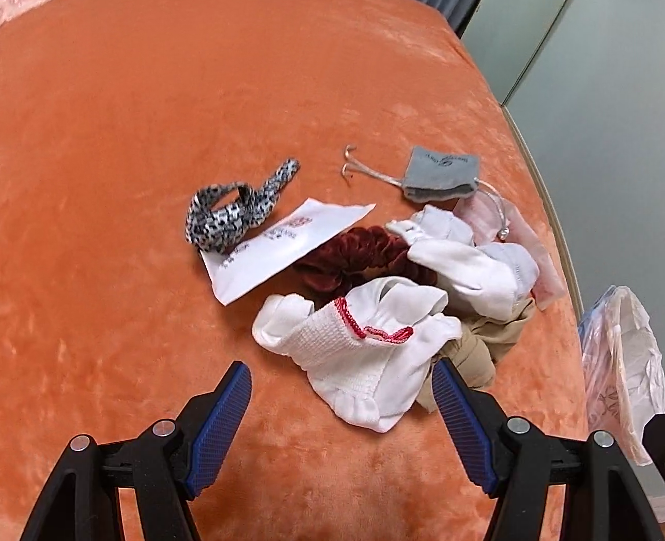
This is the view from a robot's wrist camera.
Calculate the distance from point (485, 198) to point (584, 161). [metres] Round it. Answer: roughly 1.33 metres
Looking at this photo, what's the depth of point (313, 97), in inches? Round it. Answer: It's 13 inches away.
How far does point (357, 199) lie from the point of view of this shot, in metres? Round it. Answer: 0.26 metres, roughly.
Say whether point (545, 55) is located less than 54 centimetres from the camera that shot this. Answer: no
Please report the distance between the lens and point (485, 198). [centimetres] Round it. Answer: Roughly 25 centimetres from the viewpoint.
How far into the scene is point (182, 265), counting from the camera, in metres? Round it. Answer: Estimated at 0.19 metres.
